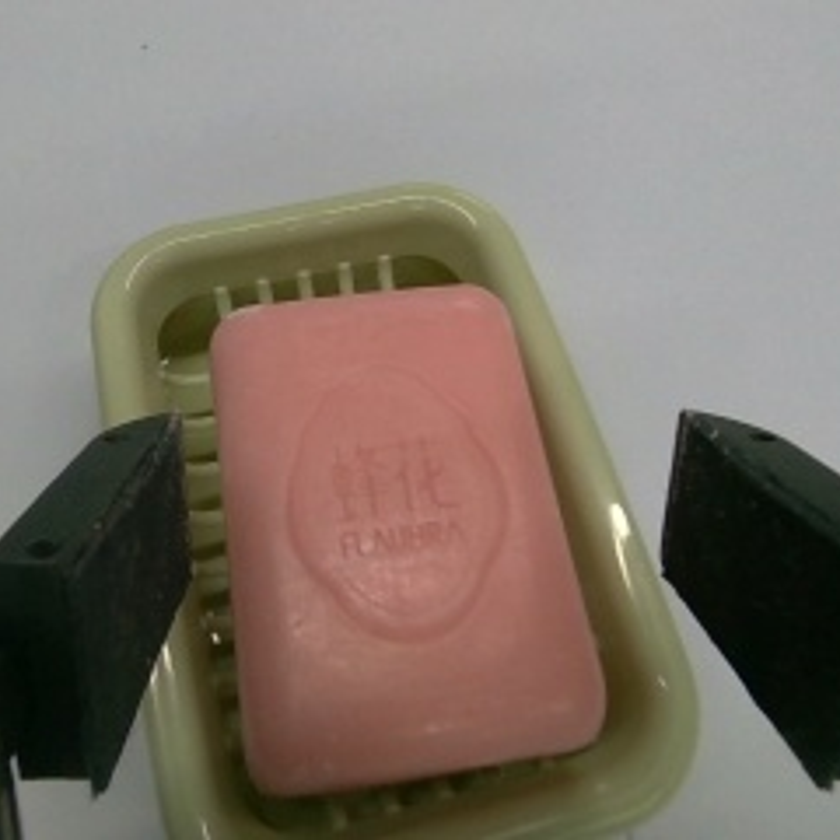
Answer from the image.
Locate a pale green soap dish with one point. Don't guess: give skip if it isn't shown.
x=628, y=526
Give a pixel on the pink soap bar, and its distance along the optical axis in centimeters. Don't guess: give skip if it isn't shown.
x=400, y=526, 11 centimeters
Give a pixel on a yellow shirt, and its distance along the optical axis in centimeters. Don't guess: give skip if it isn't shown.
skip
